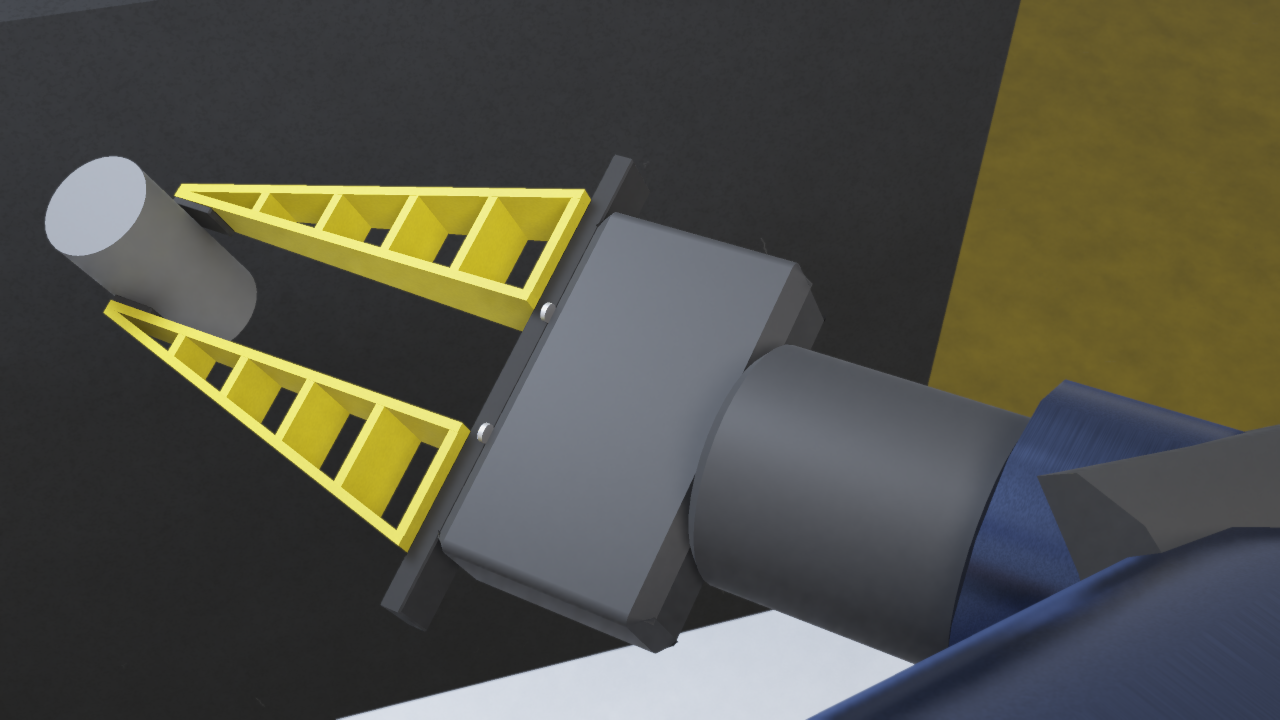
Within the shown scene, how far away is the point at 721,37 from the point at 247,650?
516mm

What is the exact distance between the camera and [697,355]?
1.238ft

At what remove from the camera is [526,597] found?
38.4 centimetres

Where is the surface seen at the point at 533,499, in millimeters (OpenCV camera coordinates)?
(-25, 32, 374)

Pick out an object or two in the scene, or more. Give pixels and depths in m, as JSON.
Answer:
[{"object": "cylinder", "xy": [148, 248], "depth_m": 0.433}]

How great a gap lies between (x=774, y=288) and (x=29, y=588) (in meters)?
0.71

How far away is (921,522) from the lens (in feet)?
1.07

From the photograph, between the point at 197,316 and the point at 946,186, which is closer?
the point at 197,316

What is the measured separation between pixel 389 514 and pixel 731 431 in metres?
0.69

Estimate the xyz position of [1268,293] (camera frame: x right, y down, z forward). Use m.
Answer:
(0.835, -0.088, 2.154)

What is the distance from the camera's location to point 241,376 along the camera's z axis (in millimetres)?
421

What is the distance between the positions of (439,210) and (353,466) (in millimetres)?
77

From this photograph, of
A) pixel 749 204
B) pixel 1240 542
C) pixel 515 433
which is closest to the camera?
pixel 1240 542

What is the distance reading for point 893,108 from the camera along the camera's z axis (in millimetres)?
898

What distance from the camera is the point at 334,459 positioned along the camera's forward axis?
95.5 cm

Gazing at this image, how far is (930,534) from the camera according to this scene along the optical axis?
32.6 centimetres

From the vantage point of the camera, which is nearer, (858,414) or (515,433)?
(858,414)

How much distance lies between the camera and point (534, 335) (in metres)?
0.40
